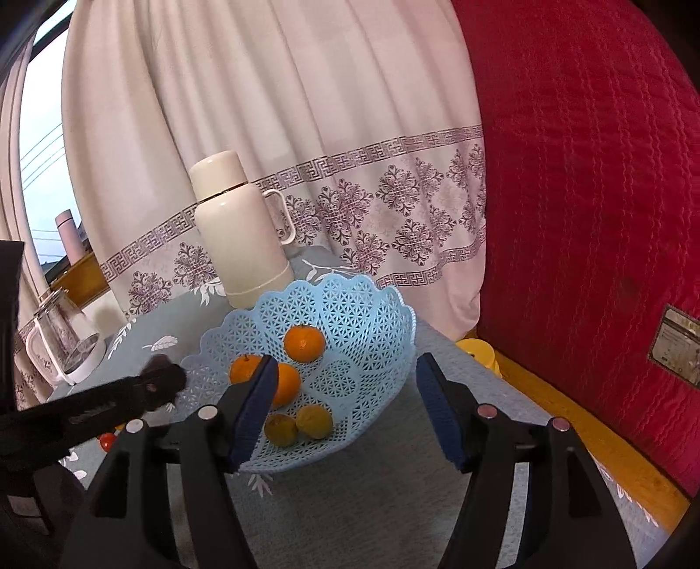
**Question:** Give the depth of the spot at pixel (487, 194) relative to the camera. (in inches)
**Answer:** The camera is 35.1 in from the spot at pixel (487, 194).

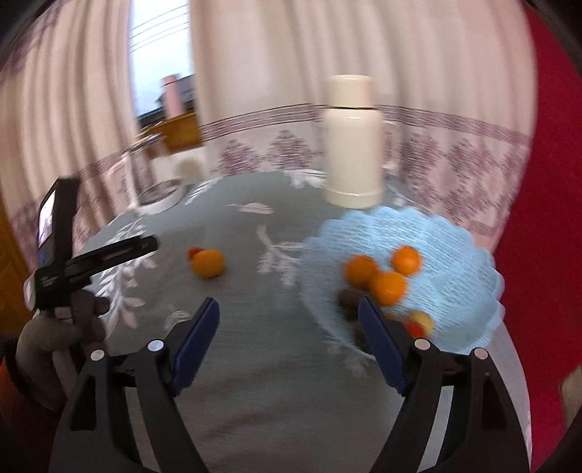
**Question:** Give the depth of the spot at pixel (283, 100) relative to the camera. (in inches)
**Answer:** The camera is 20.6 in from the spot at pixel (283, 100).

